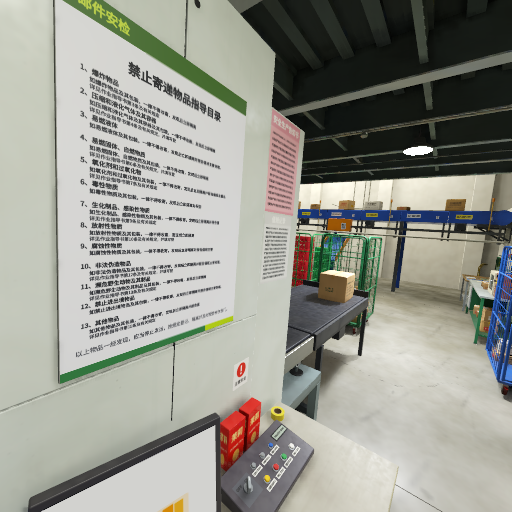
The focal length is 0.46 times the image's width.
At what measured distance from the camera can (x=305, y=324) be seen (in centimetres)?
235.8

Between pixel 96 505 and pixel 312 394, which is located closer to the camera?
pixel 96 505

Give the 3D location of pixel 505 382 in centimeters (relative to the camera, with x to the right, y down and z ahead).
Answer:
(282.7, 143.3, 286.2)

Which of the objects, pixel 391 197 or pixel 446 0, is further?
pixel 391 197

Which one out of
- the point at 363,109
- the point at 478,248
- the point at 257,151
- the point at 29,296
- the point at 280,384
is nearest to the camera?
the point at 29,296

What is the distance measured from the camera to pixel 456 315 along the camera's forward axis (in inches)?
236.27

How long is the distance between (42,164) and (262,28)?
8.177ft

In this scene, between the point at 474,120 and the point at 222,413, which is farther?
the point at 474,120

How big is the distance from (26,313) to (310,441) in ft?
3.988

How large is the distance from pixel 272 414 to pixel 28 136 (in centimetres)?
140.3

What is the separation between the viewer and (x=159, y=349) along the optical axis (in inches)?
30.26

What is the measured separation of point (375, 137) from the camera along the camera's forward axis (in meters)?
4.007

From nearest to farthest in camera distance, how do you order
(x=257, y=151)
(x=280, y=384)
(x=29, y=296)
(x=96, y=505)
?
1. (x=29, y=296)
2. (x=96, y=505)
3. (x=257, y=151)
4. (x=280, y=384)

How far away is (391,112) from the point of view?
2986 mm

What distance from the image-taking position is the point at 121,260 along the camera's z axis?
63.8 cm

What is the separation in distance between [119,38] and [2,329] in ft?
2.181

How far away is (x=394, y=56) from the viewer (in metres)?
2.167

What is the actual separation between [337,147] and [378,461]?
4383mm

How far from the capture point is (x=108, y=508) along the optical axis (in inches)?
22.44

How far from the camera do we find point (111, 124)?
1.911 ft

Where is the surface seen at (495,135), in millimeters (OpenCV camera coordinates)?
(3018, -1518, 3183)

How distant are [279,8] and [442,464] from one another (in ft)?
12.156

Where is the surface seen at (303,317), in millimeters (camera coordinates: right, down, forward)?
(479, 620, 2548)
